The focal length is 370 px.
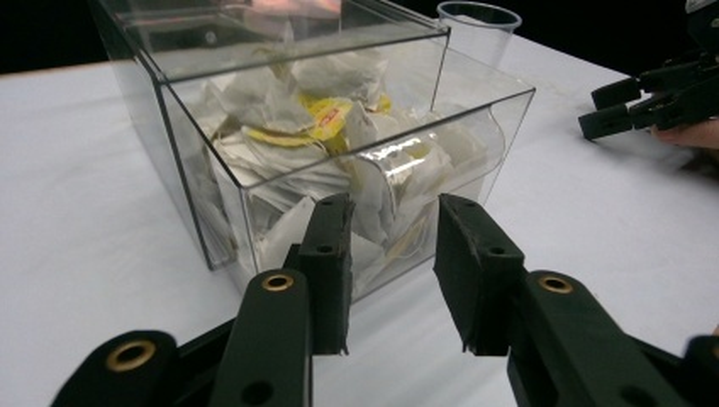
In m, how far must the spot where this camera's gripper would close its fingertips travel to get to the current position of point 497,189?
0.198

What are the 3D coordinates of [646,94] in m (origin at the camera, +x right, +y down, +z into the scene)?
(0.316, -0.121, 0.401)

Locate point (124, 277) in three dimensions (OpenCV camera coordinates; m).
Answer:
(-0.128, 0.040, 0.199)

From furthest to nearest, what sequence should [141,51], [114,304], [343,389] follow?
1. [114,304]
2. [343,389]
3. [141,51]

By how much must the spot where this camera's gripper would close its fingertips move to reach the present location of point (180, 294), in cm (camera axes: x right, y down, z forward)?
(-10.5, 4.1, 8.1)

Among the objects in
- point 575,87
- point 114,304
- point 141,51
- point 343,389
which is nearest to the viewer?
point 141,51

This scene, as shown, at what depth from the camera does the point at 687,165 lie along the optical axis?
0.337 meters

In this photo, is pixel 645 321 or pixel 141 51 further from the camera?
pixel 645 321

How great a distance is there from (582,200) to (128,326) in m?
0.311

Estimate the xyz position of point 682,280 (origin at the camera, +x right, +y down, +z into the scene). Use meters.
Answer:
(0.204, 0.049, 0.231)

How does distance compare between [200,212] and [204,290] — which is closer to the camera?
[200,212]

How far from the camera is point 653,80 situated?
0.352 meters

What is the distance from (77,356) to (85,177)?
0.458 feet

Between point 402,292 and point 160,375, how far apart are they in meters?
0.167

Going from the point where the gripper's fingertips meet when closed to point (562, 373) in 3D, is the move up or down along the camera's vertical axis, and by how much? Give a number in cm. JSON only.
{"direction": "down", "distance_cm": 1.7}

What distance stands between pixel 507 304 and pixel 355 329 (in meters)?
0.127

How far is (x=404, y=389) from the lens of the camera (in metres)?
0.168

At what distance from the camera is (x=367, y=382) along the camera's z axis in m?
0.169

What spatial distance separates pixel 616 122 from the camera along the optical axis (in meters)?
0.328

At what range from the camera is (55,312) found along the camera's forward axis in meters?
0.181

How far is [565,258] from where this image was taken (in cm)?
23.7

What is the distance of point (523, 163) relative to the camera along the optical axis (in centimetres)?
31.5

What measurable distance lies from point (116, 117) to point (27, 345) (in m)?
0.209

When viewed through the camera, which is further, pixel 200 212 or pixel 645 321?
pixel 645 321

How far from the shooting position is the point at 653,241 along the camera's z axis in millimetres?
256

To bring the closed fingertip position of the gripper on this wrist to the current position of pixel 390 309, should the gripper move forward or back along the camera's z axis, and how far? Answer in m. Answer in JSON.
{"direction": "forward", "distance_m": 0.085}

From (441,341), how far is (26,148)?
323 mm
